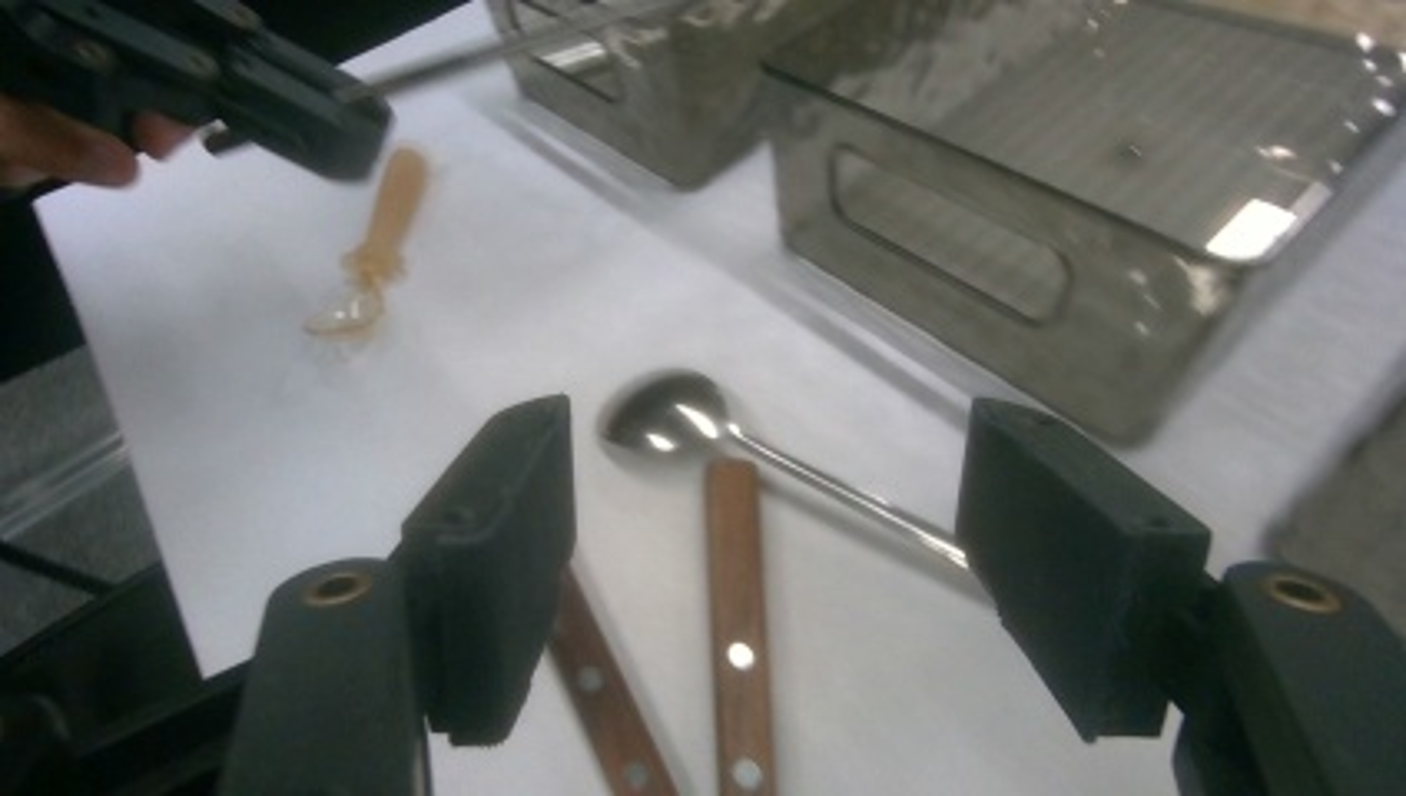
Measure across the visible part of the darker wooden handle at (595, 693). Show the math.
True size ≈ 1.4 cm
Endpoints: (574, 704), (625, 679)
Apparent size = √((625 − 574)² + (704 − 679)²) = 57 px
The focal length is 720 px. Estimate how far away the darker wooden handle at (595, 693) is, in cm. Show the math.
Depth = focal length × true size ÷ apparent size = 720 × 1.4 ÷ 57 = 17.7 cm
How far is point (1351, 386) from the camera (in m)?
0.216
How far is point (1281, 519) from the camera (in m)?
0.194
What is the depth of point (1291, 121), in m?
0.289
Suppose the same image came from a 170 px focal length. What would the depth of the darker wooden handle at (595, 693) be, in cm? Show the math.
Depth = focal length × true size ÷ apparent size = 170 × 1.4 ÷ 57 = 4.2 cm
